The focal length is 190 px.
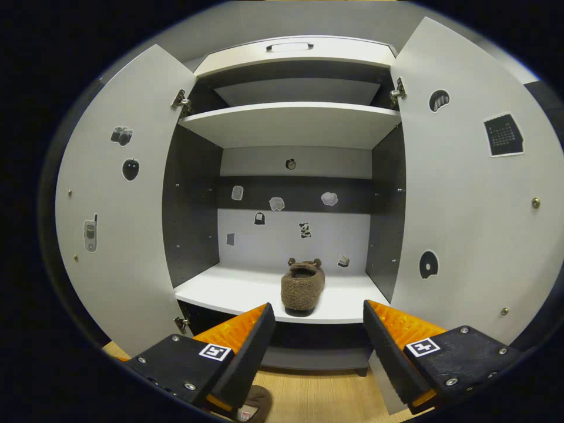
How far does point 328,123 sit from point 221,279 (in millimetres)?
561

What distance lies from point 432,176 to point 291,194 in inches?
18.34

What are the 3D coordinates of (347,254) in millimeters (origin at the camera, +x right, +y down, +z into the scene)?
(219, 167, 591)

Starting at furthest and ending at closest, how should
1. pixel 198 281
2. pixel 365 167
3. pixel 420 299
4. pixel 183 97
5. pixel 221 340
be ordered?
pixel 365 167 → pixel 198 281 → pixel 183 97 → pixel 420 299 → pixel 221 340

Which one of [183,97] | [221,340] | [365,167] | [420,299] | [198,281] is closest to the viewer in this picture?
[221,340]

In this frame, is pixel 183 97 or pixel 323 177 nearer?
pixel 183 97

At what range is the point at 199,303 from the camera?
35.7 centimetres

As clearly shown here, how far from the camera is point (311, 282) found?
342mm

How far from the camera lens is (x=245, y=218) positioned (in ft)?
2.146

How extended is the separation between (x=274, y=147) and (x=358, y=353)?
79.2 cm

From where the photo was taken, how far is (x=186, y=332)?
370 mm

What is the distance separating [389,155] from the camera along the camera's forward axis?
388 mm

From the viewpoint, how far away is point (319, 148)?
59.9 centimetres

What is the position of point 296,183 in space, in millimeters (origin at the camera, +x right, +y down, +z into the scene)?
(47, -106, 617)

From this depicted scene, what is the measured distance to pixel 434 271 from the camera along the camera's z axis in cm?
16.7

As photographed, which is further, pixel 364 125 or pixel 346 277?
pixel 346 277

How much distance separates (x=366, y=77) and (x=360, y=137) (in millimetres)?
212

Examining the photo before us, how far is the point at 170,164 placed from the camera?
0.390 metres

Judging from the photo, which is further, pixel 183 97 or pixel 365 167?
pixel 365 167

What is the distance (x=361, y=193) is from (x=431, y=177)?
1.279 feet

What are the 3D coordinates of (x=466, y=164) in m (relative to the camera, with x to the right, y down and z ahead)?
(0.187, -0.060, 0.118)

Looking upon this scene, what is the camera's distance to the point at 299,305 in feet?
1.027

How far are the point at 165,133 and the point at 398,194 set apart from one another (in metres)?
0.541
